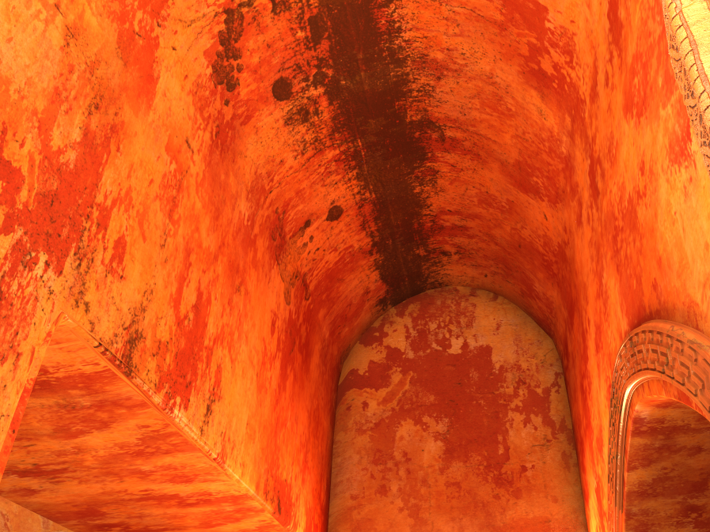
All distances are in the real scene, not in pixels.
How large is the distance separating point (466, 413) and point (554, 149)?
2559mm

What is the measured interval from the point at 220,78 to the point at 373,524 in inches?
137

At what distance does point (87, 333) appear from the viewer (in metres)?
2.66

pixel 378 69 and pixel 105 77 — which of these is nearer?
pixel 105 77

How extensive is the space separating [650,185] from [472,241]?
357cm

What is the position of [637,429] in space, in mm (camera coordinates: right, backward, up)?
(1384, -3094, -813)

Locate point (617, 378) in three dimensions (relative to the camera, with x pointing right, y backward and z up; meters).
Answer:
(1.29, -3.14, -0.56)

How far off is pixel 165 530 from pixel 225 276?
1.70 meters

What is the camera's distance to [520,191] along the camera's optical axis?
5.06 m

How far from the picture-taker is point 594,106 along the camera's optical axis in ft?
11.2

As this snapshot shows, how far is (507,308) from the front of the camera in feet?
20.9

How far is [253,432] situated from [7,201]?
7.07 ft

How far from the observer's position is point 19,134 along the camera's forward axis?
2.43 metres

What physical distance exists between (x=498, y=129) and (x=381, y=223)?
139 cm

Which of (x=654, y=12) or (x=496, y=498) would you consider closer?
(x=654, y=12)

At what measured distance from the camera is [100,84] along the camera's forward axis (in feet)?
9.59

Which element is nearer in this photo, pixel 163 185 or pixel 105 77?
pixel 105 77

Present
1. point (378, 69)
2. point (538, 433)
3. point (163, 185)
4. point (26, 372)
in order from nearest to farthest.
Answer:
1. point (26, 372)
2. point (163, 185)
3. point (378, 69)
4. point (538, 433)

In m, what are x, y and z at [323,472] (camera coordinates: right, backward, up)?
(-0.22, -5.52, -1.64)

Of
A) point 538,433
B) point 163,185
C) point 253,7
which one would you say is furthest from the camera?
point 538,433

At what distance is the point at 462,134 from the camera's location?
5028 mm

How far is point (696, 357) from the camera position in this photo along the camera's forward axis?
188 centimetres

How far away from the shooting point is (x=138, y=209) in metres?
3.10
